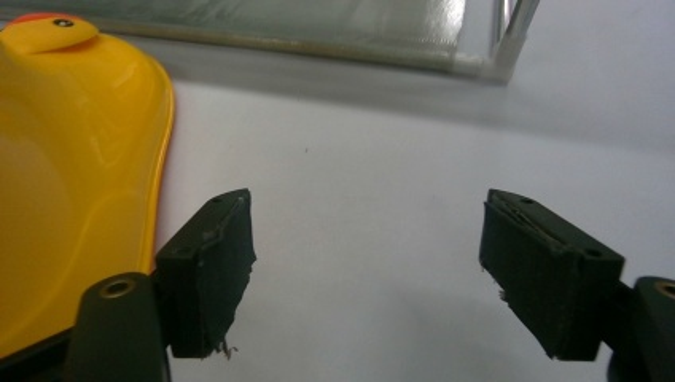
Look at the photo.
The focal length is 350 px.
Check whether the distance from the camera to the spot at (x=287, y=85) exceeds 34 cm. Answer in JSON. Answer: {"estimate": false}
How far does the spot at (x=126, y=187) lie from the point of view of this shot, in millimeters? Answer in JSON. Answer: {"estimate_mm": 165}
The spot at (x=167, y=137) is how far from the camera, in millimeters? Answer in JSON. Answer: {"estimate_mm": 186}
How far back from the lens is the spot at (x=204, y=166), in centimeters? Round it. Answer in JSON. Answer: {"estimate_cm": 18}
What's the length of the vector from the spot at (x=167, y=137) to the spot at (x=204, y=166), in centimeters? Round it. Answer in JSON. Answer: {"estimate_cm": 3}
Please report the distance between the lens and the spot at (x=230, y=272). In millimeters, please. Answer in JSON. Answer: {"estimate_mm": 81}
